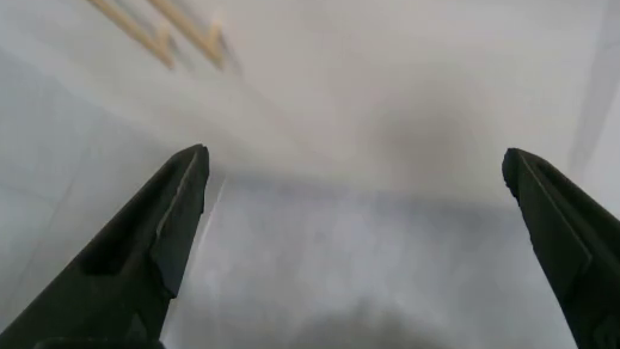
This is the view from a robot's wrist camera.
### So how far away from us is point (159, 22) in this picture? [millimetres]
351

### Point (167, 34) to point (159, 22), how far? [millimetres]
17

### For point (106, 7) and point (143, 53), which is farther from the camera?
point (143, 53)

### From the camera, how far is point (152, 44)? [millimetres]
395

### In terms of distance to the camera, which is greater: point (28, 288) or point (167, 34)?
point (28, 288)

